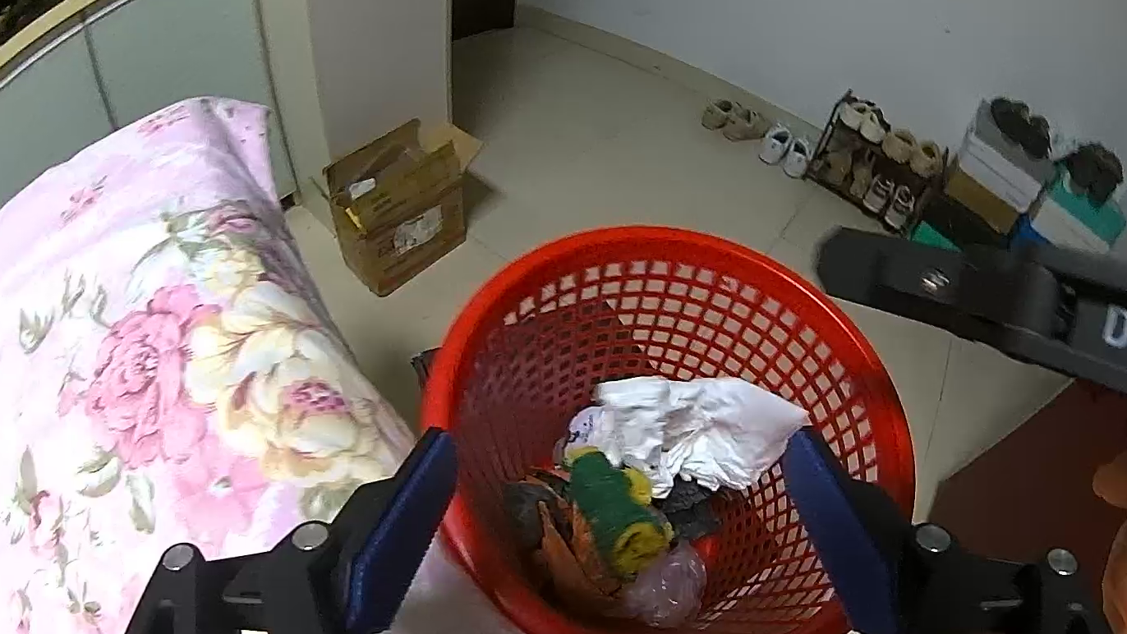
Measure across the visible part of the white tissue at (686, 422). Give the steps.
Actual size ≈ 5.2 cm
Edge pixels: (685, 477), (687, 381)
Size in the image = √((687 − 685)² + (477 − 381)²) = 96 px
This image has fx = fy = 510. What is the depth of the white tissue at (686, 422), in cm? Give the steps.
Depth = focal length × actual size ÷ size in the image = 510 × 5.2 ÷ 96 = 27.6 cm
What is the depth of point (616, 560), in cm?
19.8
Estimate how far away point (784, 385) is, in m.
0.27
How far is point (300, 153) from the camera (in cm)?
96.1
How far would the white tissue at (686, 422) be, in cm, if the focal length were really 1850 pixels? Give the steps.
Depth = focal length × actual size ÷ size in the image = 1850 × 5.2 ÷ 96 = 100.2 cm
